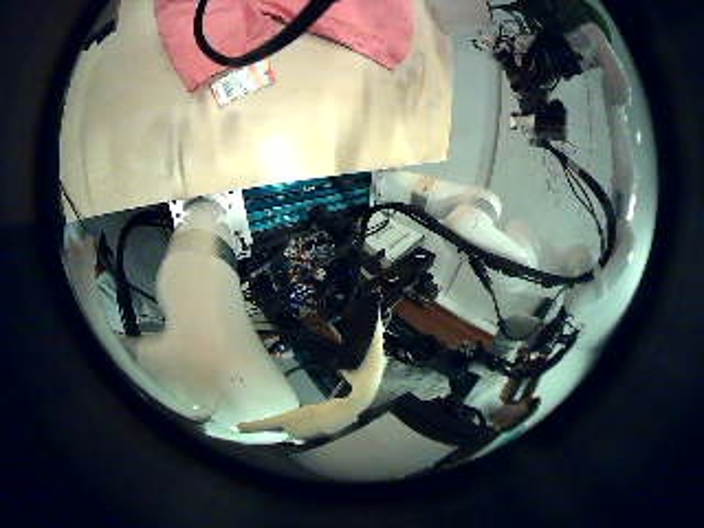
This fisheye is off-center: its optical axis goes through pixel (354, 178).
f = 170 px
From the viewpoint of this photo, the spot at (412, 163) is 51 centimeters away.
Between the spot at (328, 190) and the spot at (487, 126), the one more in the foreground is the spot at (328, 190).
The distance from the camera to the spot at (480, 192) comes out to 28 centimeters.
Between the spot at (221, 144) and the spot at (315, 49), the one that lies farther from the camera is the spot at (315, 49).
